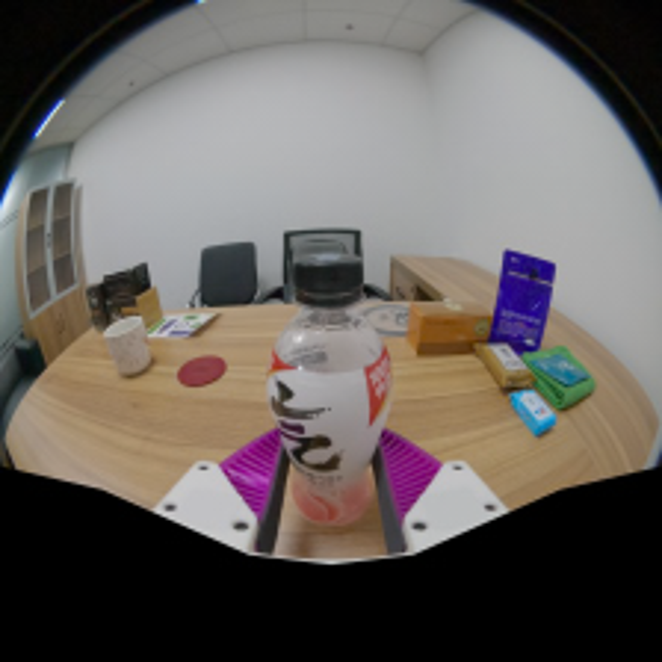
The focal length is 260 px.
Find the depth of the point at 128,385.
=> It's about 34.1cm away.
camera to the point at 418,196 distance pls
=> About 155.1cm.
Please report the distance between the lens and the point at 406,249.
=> Estimated at 171.3cm.
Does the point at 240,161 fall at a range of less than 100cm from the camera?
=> no
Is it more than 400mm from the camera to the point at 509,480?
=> no
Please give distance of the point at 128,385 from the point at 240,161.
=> It's about 166.1cm.
